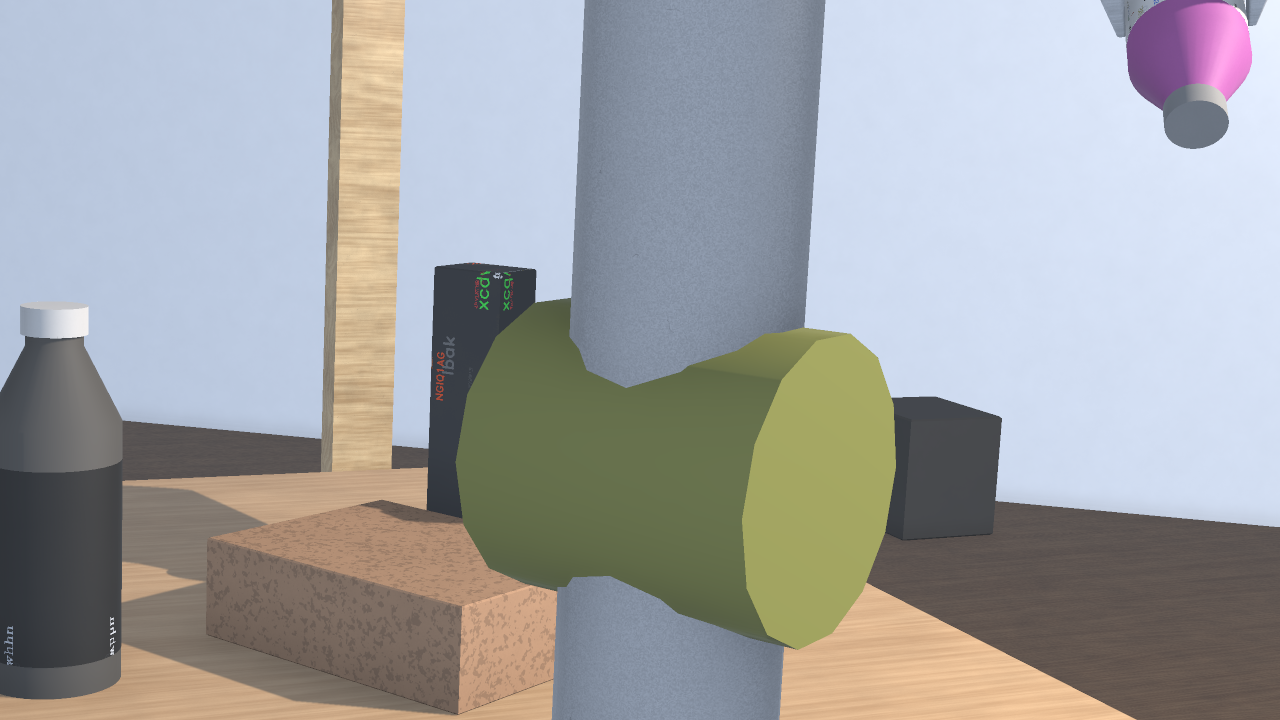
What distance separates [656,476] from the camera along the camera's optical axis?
1.729 feet

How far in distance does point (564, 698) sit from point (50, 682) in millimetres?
357

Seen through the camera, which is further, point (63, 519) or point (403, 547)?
point (403, 547)

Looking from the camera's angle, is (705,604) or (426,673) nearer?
(705,604)

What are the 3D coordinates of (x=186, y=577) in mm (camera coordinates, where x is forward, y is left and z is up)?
(1039, 259, -124)

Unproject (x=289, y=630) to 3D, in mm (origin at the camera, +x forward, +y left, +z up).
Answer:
(898, 173, -134)

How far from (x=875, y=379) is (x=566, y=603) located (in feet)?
0.393

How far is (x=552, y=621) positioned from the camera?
0.886 meters

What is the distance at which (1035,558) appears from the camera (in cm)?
387.9

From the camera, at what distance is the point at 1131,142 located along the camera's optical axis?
13.912 feet

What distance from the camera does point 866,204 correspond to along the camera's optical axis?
4.386m

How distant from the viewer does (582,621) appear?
56.2 centimetres

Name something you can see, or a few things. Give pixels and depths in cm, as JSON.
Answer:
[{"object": "bottle", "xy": [59, 514], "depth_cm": 81.9}]

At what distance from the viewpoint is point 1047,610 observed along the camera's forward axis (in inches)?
137.15

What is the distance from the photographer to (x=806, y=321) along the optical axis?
445.5cm

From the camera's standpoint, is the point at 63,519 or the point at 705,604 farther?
the point at 63,519

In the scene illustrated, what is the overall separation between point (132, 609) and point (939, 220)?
355.5cm

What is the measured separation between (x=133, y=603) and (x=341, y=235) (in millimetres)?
1962
